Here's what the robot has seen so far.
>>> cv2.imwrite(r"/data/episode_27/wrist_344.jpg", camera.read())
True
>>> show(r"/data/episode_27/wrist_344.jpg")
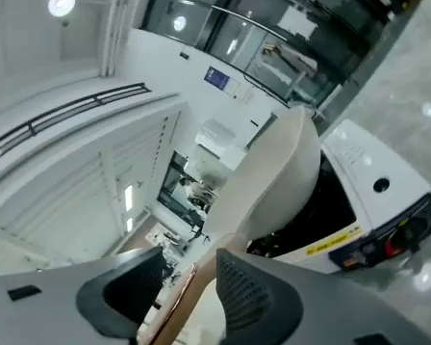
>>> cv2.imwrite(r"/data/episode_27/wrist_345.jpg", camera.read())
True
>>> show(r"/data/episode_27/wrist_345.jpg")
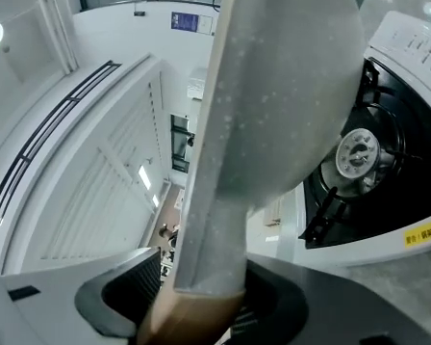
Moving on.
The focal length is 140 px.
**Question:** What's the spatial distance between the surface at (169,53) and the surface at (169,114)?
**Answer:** Just about 5.1ft.

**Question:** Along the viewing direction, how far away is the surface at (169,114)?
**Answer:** Its depth is about 11.4ft.

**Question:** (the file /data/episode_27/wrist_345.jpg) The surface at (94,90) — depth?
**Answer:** 4.7ft, roughly.

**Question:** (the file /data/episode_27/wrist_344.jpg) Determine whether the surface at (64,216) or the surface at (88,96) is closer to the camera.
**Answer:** Closer: the surface at (64,216)

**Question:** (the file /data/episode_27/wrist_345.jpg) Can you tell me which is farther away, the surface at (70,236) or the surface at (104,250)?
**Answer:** The surface at (104,250) is deeper.

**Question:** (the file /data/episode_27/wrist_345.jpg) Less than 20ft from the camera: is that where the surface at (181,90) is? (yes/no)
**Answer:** yes

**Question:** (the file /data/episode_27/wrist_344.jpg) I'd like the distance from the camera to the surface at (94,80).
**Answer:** Close to 8.1ft.

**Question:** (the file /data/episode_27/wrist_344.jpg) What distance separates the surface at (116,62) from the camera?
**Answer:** Maybe 9.0ft.

